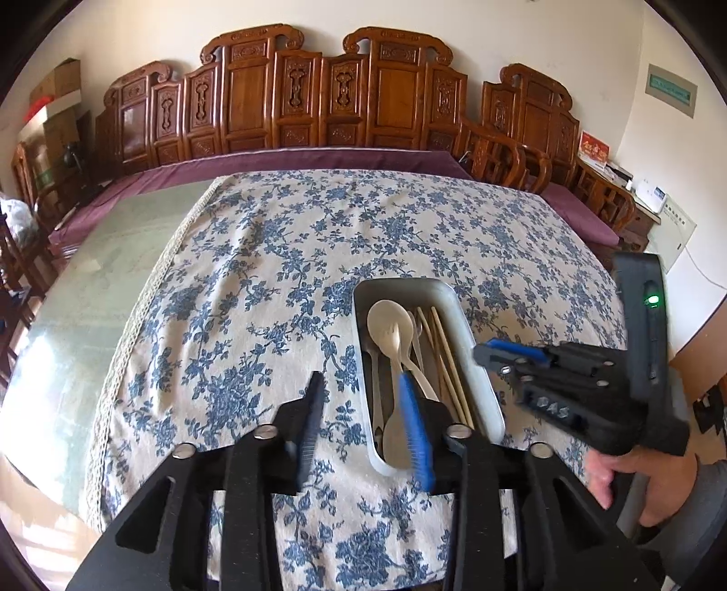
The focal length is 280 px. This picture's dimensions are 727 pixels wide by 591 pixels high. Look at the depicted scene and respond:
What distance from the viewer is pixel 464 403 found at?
272mm

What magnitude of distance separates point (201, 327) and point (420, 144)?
1.274 m

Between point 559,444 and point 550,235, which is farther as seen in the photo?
point 550,235

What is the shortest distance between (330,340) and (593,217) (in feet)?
4.670

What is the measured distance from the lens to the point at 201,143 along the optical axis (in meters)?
1.035

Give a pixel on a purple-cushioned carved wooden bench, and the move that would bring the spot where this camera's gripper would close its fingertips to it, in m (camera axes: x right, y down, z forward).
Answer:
(318,109), offset (-0.204, -0.949, 0.900)

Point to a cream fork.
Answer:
(394, 341)

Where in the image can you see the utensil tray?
(467, 367)

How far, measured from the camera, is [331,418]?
0.263 meters

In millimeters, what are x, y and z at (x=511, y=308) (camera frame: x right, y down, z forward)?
(226, -2, 385)

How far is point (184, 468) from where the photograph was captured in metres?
0.060

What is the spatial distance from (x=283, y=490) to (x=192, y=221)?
0.561m

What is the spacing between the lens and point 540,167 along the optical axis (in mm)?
754

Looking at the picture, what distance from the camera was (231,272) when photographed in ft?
1.232

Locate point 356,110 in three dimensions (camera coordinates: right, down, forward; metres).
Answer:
(-0.031, -0.915, 1.048)

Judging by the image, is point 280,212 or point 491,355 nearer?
point 491,355

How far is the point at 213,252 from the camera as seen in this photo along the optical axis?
1.353 ft

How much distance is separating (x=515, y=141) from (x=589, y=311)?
26.62 inches

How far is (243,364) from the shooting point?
292 millimetres

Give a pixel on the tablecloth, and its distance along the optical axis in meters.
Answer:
(250, 273), 0.390 meters

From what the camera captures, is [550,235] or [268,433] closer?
[268,433]

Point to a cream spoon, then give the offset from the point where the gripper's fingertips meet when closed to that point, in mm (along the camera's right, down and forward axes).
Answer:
(386, 318), offset (26, -25, 173)
